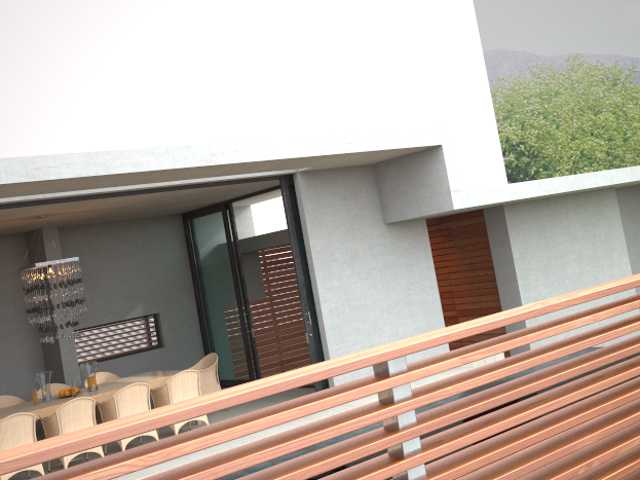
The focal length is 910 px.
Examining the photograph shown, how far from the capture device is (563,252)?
1614cm

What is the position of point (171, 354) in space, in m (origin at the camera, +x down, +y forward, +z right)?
(2.03, 16.68, -2.66)

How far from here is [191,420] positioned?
13532 millimetres

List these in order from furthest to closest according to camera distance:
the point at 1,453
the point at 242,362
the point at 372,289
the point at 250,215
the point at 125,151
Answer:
the point at 250,215, the point at 242,362, the point at 372,289, the point at 125,151, the point at 1,453

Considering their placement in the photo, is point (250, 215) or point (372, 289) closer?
point (372, 289)

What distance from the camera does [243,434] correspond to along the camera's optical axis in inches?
100

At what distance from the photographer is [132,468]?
2.35 m

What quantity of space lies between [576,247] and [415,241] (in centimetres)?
399

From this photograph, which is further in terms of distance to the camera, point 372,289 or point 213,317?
point 213,317

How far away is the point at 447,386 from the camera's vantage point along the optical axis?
304 cm

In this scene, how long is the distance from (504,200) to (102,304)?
7.26m

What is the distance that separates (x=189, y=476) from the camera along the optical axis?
2439mm

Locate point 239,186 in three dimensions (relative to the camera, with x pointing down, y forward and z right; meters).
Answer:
(-0.80, 13.55, -1.18)

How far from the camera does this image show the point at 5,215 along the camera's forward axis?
11853 mm

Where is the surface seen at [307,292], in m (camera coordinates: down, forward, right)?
(0.74, 12.96, -0.17)

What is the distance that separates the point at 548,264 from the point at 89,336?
316 inches

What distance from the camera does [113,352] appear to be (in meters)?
16.2

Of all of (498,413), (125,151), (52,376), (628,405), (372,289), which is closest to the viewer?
(498,413)

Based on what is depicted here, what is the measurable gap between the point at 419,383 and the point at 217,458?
10768 millimetres

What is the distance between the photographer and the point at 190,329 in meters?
17.0

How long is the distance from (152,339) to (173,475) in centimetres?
1447

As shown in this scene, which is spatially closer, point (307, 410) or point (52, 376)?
point (307, 410)

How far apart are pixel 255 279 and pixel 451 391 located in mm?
14990
